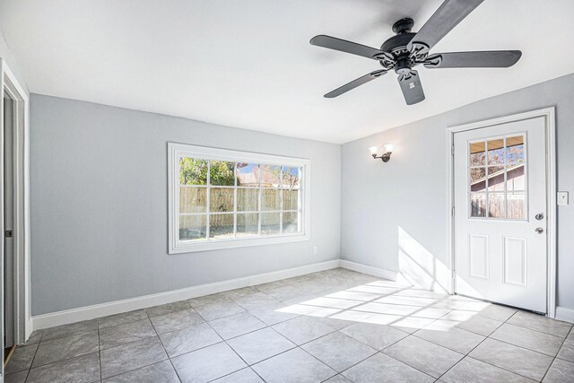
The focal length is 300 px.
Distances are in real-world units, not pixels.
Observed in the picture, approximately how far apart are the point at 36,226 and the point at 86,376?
4.88 ft

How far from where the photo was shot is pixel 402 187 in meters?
4.33

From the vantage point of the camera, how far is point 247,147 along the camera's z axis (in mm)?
4102

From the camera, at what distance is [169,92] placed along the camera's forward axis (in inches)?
115

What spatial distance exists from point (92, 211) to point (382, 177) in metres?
3.81

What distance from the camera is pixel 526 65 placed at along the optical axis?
2809 mm

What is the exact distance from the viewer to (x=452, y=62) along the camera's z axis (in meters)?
2.01

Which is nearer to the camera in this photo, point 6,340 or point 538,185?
point 6,340

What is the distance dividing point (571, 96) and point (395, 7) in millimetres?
2377

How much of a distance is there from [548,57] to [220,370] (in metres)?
3.82

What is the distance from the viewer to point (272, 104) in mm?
3363

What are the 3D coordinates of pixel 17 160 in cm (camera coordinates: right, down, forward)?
(-224, -26, 247)

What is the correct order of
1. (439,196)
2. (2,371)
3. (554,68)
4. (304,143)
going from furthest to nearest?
1. (304,143)
2. (439,196)
3. (554,68)
4. (2,371)

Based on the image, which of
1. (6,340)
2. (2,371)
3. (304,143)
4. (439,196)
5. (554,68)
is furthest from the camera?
(304,143)

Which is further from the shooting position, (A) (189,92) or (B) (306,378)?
(A) (189,92)

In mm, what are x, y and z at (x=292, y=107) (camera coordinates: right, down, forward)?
(68, -988, 3482)

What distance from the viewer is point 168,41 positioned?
2152 millimetres

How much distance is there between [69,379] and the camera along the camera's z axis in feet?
6.68

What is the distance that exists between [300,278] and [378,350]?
2.12 meters

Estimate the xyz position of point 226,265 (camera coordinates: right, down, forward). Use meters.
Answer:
(-0.80, 0.98, 3.90)

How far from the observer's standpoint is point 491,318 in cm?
304

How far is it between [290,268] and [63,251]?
2.84m

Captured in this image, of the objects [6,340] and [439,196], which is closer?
[6,340]
